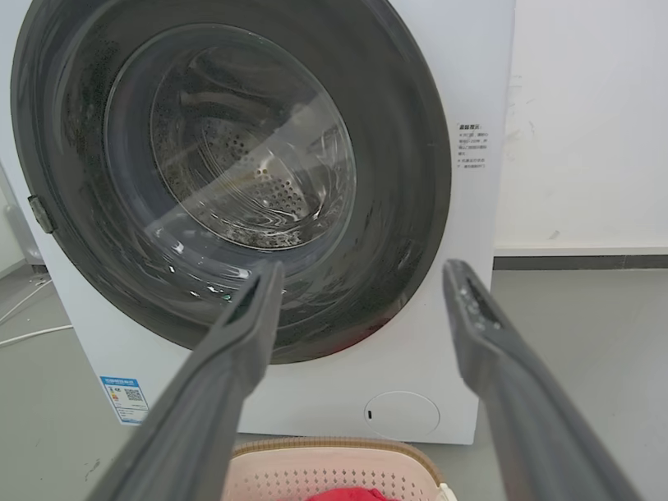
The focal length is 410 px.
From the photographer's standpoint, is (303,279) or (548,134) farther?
(548,134)

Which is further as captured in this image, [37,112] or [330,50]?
[37,112]

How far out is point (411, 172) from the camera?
39.3 centimetres

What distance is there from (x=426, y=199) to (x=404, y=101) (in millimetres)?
97

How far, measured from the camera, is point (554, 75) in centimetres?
91.4

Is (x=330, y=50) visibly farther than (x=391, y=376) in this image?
No

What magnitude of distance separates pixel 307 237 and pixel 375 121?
199mm

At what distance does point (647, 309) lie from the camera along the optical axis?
932 mm

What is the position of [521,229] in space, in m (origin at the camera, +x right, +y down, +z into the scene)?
(0.522, -0.060, 1.101)

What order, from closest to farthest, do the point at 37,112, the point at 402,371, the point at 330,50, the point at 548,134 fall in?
the point at 330,50 < the point at 37,112 < the point at 402,371 < the point at 548,134

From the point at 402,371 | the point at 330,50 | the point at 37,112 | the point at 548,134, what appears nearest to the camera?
the point at 330,50

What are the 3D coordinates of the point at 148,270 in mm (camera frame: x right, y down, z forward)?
(-245, 26, 543)

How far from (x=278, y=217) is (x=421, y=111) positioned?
0.847 ft

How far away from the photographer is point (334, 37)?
1.170 feet

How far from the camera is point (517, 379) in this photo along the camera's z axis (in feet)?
0.243

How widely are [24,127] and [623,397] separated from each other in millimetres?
1022

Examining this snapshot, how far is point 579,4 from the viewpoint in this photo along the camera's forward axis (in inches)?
33.03

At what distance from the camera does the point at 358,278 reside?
1.554 ft

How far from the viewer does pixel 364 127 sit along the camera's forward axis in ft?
1.308

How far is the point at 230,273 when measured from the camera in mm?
552

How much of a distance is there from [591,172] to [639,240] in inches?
10.09

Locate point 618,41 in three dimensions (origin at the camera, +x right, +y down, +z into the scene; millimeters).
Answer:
(640, -473, 857)

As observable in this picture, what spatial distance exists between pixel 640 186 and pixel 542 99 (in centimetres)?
35.6
